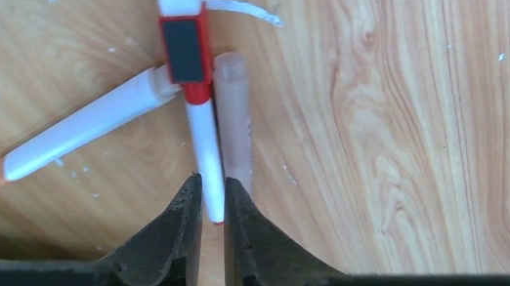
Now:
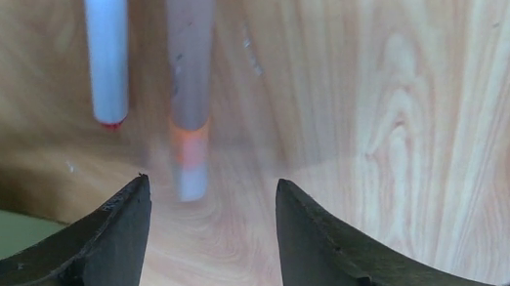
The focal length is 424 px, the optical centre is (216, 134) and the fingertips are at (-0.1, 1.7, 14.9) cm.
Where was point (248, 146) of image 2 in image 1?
[294, 230]
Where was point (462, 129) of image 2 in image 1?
[447, 209]
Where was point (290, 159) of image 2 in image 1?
[326, 237]
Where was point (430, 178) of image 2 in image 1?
[436, 245]
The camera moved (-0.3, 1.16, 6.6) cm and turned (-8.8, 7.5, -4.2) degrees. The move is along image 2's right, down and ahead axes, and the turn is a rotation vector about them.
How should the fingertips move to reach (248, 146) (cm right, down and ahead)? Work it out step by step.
Match in image 1: (294, 230)
Lens distortion: small
Without the rotation = (294, 230) rotated by (8.8, -7.5, 4.2) degrees = (232, 166)
Disparity in y = 166 - 146 = 20 px
Pixels from centre = 166 - 134 = 32 px
Depth = (focal length * move down - pixels from centre * move ahead) / disparity = (424 * 1.16 - 32 * 6.6) / 20 = (491.84 - 211.2) / 20 = 280.64 / 20 = 14.0 cm
Right of the camera = (x - centre x) * depth / focal length = (248 - 216) * 14.0 / 424 = 1.1 cm
Down from the camera = (y - centre y) * depth / focal length = (146 - 134) * 14.0 / 424 = 0.4 cm
From the fingertips = (right, down, depth) - fingertips = (1.1, 0.4, 14.0) - (-0.1, 1.7, 14.9) = (1.2, -1.3, -0.9) cm
Is that point where the fingertips would close? maybe
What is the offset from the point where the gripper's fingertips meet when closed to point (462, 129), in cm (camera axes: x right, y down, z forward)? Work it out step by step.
Match in image 1: (447, 209)
Lens distortion: small
Without the rotation = (447, 209) rotated by (8.8, -7.5, 4.2) degrees = (373, 154)
Disparity in x = 373 - 462 = -89 px
Pixels from centre = 373 - 216 = 157 px
Depth = (focal length * move right - pixels from centre * move ahead) / disparity = (424 * (-0.3) - 157 * 6.6) / (-89) = (-127.2 - 1036.2) / (-89) = -1163.4 / (-89) = 13.1 cm
Right of the camera = (x - centre x) * depth / focal length = (462 - 216) * 13.1 / 424 = 7.6 cm
Down from the camera = (y - centre y) * depth / focal length = (129 - 134) * 13.1 / 424 = -0.2 cm
From the fingertips = (right, down, depth) - fingertips = (7.6, -0.2, 13.1) - (-0.1, 1.7, 14.9) = (7.7, -1.9, -1.8) cm
Is that point where the fingertips would close? no
